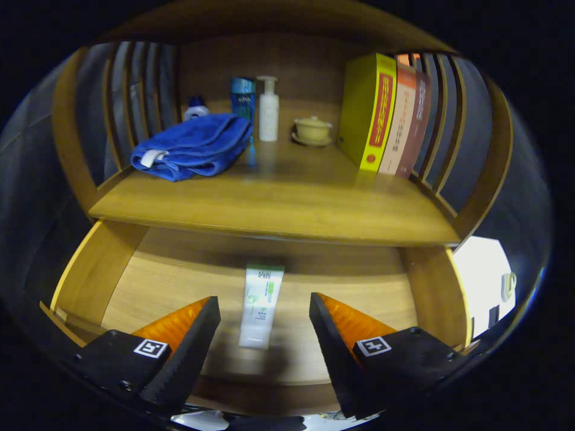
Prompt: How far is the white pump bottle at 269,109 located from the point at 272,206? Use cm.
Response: 34.7

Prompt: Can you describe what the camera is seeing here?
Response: A wooden shelf unit holds a blue towel, a few bottles, a small lidded pot and some thick books. Below it is an open drawer with a white and green tube inside. Two black and orange gripper fingers reach in from the bottom of the view.

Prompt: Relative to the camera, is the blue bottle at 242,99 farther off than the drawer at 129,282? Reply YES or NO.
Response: YES

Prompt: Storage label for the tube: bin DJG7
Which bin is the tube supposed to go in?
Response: Bin DJG7

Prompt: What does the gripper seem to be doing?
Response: Reaching for or placing a tube in the drawer

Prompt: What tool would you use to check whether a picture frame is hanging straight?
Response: A spirit level

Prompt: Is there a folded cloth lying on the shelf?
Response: Yes, a folded cloth is lying on the left side of the shelf.

